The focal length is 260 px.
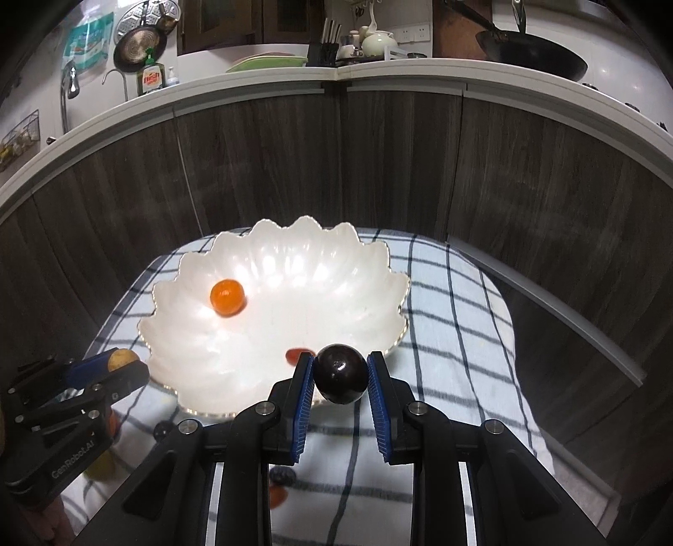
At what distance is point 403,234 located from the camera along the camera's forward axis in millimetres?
441

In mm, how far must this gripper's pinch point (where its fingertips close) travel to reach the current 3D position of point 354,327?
152

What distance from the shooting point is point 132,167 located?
0.38m

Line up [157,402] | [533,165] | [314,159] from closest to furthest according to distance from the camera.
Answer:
1. [157,402]
2. [533,165]
3. [314,159]

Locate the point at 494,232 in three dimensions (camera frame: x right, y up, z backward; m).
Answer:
(0.306, 0.113, -0.442)

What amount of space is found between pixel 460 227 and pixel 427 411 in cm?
52.0

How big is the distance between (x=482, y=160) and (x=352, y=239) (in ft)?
1.03

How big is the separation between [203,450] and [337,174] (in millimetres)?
797

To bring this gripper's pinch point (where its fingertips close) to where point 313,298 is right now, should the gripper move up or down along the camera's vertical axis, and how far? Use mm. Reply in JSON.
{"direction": "up", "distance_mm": 25}

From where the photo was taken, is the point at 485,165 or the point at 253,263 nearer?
the point at 253,263

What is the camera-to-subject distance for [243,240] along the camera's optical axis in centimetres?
34.5

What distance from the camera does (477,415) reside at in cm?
19.2

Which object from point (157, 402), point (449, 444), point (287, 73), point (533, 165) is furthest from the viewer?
point (287, 73)

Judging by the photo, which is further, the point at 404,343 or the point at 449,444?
the point at 404,343

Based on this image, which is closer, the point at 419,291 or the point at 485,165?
the point at 419,291

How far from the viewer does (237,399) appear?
21.2cm

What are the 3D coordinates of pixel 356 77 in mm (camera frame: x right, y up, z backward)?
(39, 530, -485)

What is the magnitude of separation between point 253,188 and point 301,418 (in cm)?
64.7

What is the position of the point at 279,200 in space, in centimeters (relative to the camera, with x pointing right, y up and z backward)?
(-16.9, 24.7, -67.5)

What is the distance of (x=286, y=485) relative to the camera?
0.15 metres

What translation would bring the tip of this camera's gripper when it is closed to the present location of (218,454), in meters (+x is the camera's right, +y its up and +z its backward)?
(-0.037, -0.013, 0.070)

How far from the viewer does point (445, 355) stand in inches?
9.89

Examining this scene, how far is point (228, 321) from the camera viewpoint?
0.963ft

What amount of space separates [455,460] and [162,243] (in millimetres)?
680

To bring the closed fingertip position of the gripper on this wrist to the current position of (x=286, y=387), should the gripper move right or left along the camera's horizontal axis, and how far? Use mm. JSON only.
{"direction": "left", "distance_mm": 21}

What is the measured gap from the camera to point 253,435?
6.1 centimetres

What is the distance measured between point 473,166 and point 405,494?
518mm
